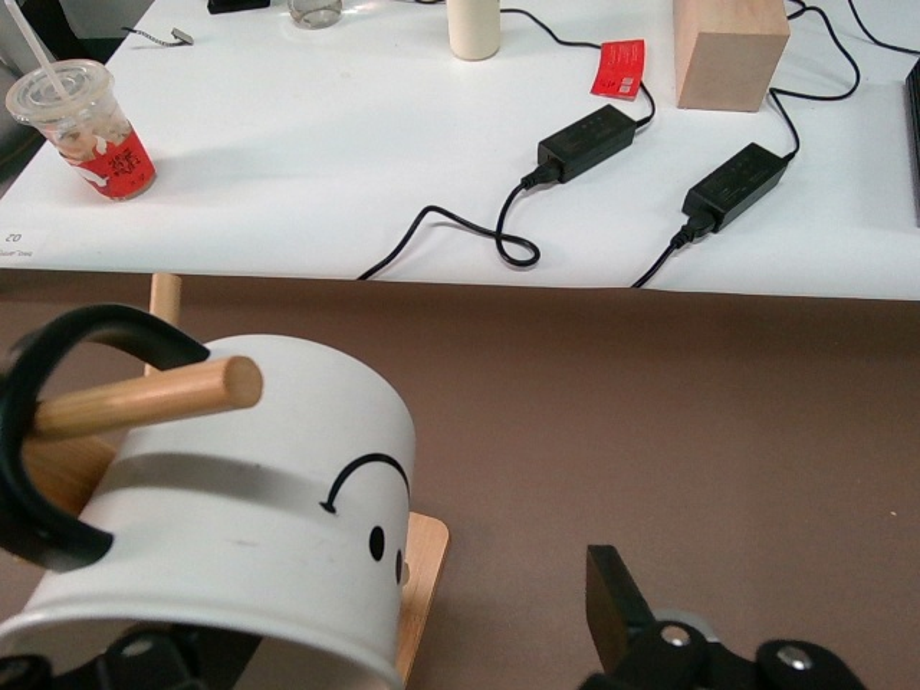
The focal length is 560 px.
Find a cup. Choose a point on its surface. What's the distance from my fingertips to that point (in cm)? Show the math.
Where the fingertips would meet: pixel (429, 561), depth ≈ 16.4 cm
Cup: pixel (88, 128), depth ≈ 58.0 cm
Forward = object depth - fingertip depth = 58.0 - 16.4 = 41.6 cm
Right of the fingertips ≈ -38.5 cm
Down from the fingertips ≈ -29.6 cm
Distance = sqrt(forward^2 + right^2 + down^2) = sqrt(41.6^2 + (-38.5)^2 + (-29.6)^2) = 63.9 cm
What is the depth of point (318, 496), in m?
0.139
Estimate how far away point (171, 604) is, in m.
0.115
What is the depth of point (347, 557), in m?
0.137
